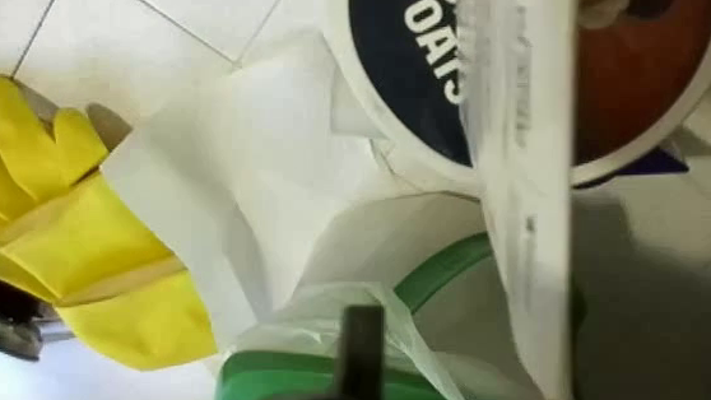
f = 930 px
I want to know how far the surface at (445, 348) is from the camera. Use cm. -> about 41 cm
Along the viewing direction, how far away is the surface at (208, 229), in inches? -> about 23 in
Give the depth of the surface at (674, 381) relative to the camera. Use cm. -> about 66 cm
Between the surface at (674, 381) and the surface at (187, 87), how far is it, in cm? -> about 39 cm
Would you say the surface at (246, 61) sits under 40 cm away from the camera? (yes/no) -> no
